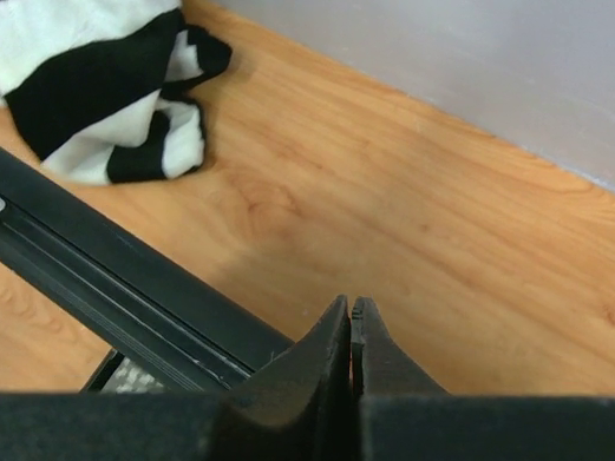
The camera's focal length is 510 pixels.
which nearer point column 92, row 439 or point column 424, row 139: Point column 92, row 439.
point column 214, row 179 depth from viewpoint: 450 millimeters.
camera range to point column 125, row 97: 423 millimeters.
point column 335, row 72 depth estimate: 455 millimeters.
